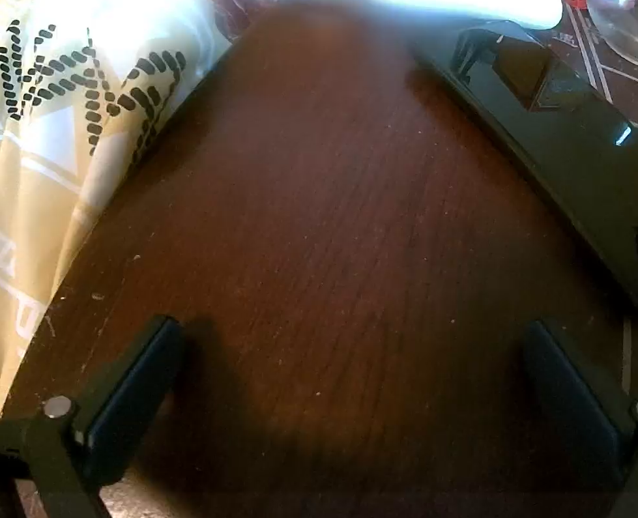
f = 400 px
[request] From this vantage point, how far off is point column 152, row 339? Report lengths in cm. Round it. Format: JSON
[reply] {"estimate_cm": 10}
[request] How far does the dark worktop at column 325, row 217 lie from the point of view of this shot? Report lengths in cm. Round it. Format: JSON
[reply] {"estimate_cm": 13}
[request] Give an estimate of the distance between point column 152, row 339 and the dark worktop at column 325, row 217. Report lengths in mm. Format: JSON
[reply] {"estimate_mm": 69}
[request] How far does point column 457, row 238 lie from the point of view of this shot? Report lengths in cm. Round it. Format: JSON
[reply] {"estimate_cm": 13}
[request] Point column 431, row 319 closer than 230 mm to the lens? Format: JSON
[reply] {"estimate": true}
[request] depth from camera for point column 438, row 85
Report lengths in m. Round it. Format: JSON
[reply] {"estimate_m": 0.16}
